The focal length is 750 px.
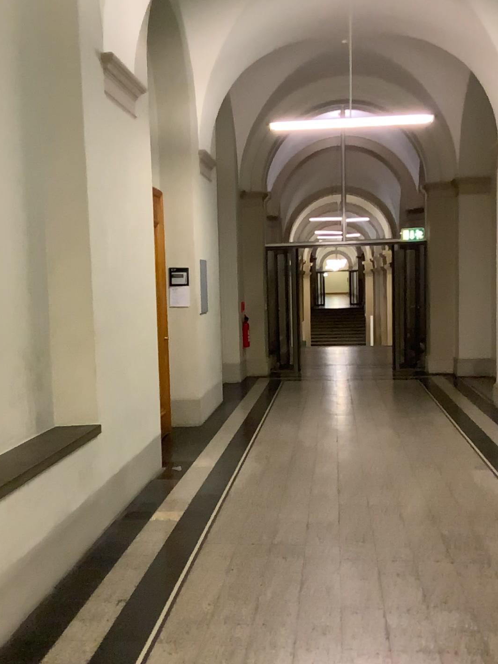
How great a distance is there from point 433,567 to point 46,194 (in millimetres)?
3074

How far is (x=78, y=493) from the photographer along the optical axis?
4.35m

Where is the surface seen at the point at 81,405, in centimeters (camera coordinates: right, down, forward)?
(-103, 46, 460)

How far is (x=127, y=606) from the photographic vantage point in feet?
11.8

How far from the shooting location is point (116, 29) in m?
4.95

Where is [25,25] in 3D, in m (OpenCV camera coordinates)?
(-1.30, -1.79, 4.36)

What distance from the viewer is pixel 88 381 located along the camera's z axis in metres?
4.61

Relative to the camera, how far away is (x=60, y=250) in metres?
4.53

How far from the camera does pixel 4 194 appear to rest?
157 inches

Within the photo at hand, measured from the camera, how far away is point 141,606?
360cm

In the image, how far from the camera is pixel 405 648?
311cm

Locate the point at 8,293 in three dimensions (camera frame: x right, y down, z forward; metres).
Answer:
(-1.29, -0.21, 3.99)

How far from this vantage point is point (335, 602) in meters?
3.57
